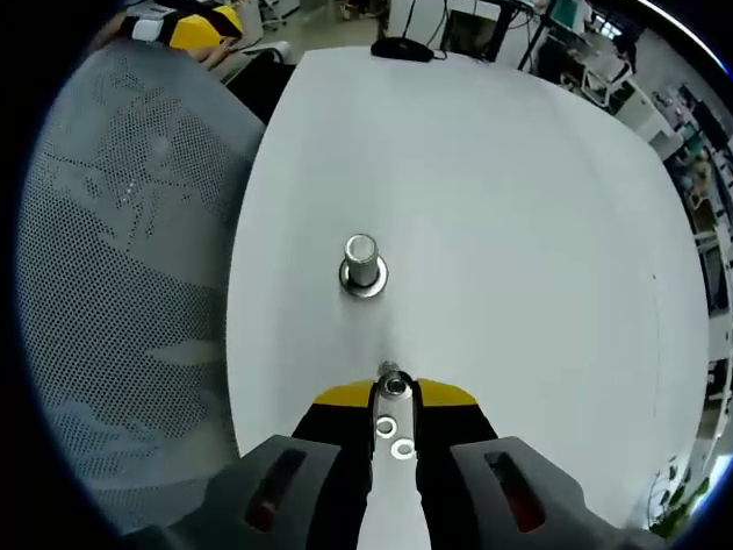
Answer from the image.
The distance between the lens and point column 381, row 272 is 19 cm.
The distance between the lens and point column 576, row 255 is 22 cm.
The distance between the lens and point column 523, row 330 is 19 cm.
The distance between the lens and point column 359, row 129 is 25 cm.
The distance between the lens and point column 422, row 392 is 9 cm.
The distance between the lens and point column 560, row 414 is 17 cm.
Point column 544, row 413 sits 17 cm from the camera.
In the real scene, point column 560, row 414 and point column 544, row 413 are separated by 3 cm, point to point.
